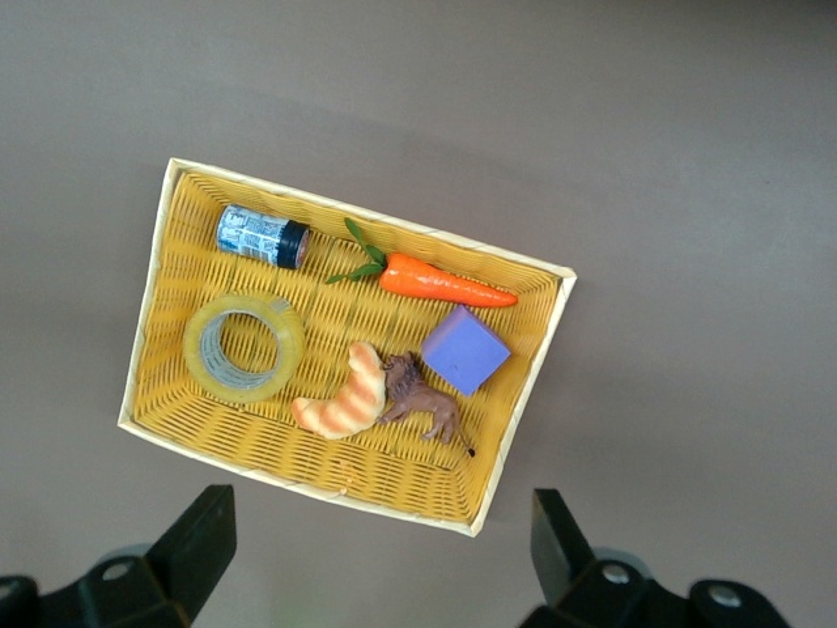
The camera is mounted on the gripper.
1. Claim one: the tape is longer than the yellow basket @ (387,471). Claim two: the tape is shorter than the yellow basket @ (387,471). Which one can be accepted, claim two or claim one?
claim two
2. Going by the picture, should the tape be shifted right or left to make it more off-centre?
left
3. With only a small cloth at hand, which would be harder to cover completely, the tape or the yellow basket @ (387,471)?
the yellow basket
